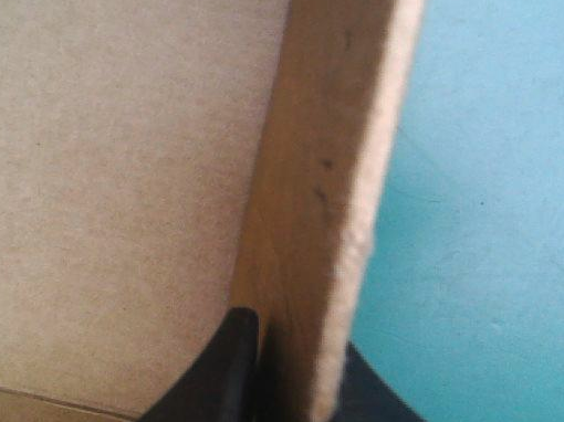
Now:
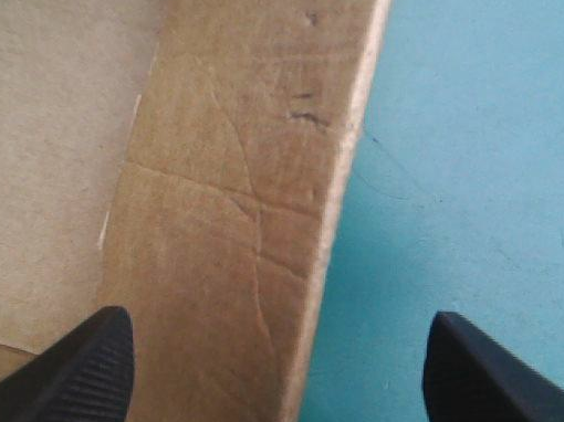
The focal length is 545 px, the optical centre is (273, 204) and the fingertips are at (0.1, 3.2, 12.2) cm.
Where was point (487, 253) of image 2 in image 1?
[537, 265]
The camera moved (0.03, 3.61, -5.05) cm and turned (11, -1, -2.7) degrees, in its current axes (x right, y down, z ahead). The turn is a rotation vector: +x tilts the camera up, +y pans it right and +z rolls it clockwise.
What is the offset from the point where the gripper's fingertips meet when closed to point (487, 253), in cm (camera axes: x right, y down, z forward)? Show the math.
Match in image 1: (537, 265)
Lens distortion: small
Corrected for the turn = (537, 265) rotated by (-11, 1, 2.7) degrees = (555, 389)
Parallax in y = 389 - 253 = 136 px
Pixels from centre = 389 - 204 = 185 px
Depth = (focal length * move down - pixels from centre * move ahead) / parallax = (545 * 3.61 - 185 * (-5.05)) / 136 = (1967.45 - (-934.25)) / 136 = 2901.7 / 136 = 21.3 cm
Right of the camera = (x - centre x) * depth / focal length = (487 - 273) * 21.3 / 545 = 8.4 cm
Down from the camera = (y - centre y) * depth / focal length = (253 - 204) * 21.3 / 545 = 1.9 cm
Offset = (right, down, depth) - fingertips = (8.4, 1.9, 21.3) - (0.1, 3.2, 12.2) = (8.3, -1.3, 9.1) cm
Between the fingers? no
